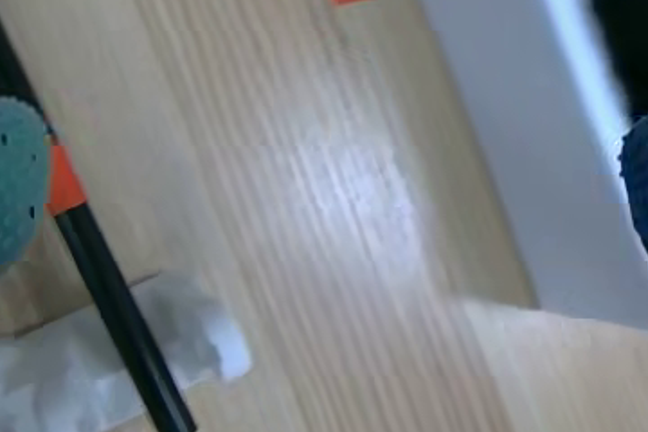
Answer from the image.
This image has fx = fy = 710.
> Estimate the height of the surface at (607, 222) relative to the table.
6.6 centimeters
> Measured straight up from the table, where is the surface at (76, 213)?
3.1 centimeters
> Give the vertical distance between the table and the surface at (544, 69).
6.4 centimeters
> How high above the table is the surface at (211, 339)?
5.8 centimeters
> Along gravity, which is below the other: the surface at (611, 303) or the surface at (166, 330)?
The surface at (166, 330)
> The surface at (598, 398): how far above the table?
0.0 centimeters
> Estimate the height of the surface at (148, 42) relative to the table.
0.0 centimeters
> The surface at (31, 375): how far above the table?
2.5 centimeters
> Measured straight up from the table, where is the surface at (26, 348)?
1.6 centimeters
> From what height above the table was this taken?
26.9 centimeters
